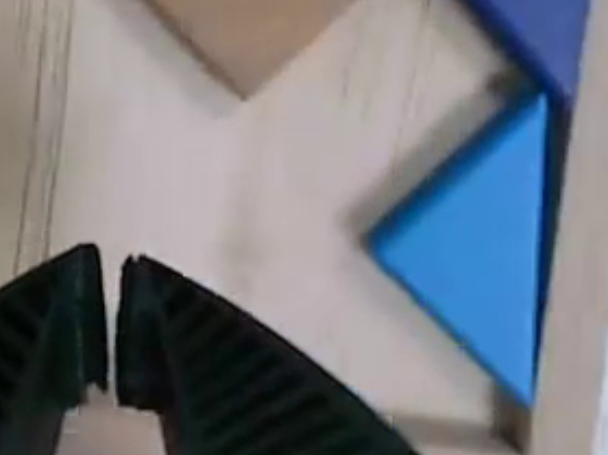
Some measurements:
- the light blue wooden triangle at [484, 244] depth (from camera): 17 centimetres
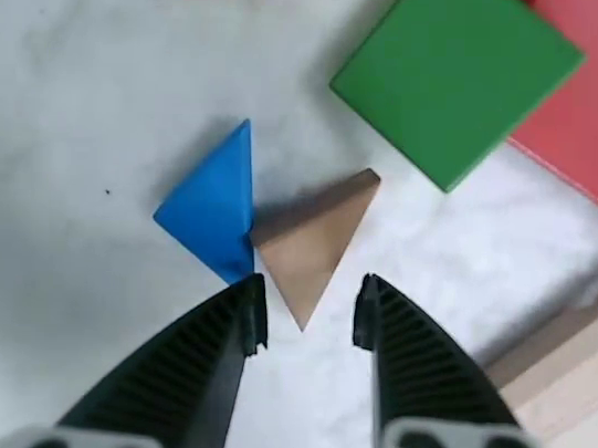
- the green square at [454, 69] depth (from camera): 12 centimetres
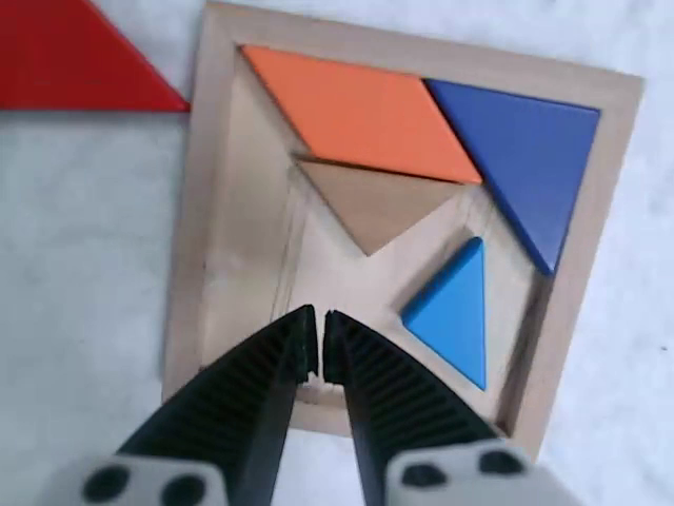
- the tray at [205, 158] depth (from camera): 15 centimetres
